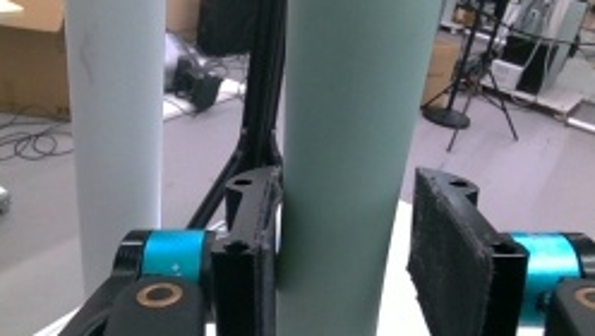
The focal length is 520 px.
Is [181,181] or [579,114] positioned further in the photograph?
[579,114]

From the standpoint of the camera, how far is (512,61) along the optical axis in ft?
11.555

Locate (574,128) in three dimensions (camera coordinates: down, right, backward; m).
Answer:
(-0.246, 1.726, -3.247)

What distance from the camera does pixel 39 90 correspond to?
2156mm

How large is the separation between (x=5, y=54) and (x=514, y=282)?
7.791 ft

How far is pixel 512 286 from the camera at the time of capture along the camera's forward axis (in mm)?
74

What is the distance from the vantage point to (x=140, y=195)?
12.1 cm

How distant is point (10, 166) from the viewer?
1828mm

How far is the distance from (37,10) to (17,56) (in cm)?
24.8

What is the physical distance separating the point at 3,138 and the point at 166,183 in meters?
0.687

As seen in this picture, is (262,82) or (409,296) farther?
(262,82)

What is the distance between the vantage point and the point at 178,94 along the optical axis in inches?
100.36

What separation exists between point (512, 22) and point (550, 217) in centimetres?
198.3

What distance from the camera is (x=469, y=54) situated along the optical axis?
10.477 feet

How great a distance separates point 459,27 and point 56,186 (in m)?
3.439

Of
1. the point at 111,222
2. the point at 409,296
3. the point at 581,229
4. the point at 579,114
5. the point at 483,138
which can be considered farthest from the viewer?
the point at 579,114

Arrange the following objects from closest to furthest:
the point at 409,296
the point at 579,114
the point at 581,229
the point at 409,296 → the point at 581,229 → the point at 579,114

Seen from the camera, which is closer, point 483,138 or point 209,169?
point 209,169

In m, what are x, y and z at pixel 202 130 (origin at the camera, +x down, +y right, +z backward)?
(-0.167, -0.428, -2.351)

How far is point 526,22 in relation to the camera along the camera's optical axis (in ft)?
11.744

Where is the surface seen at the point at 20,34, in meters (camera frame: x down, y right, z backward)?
(-0.520, -1.083, -2.027)

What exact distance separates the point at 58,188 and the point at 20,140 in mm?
403

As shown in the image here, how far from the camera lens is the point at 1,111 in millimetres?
2199
